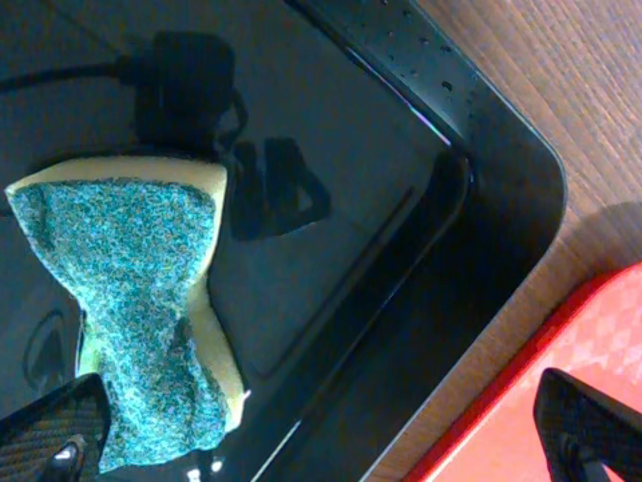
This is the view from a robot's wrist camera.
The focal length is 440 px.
> How far from the camera would you say the narrow black tray at pixel <432, 159> is?
16.1 cm
> What distance is the teal-and-yellow sponge at pixel <137, 301> from the camera at?
11.6 cm
> Depth comparison between the surface at <408, 279> and the surface at <458, 419>: which is farther?
the surface at <458, 419>
> Of the surface at <12, 176> and the surface at <423, 309>, which has the smaller depth?
the surface at <12, 176>
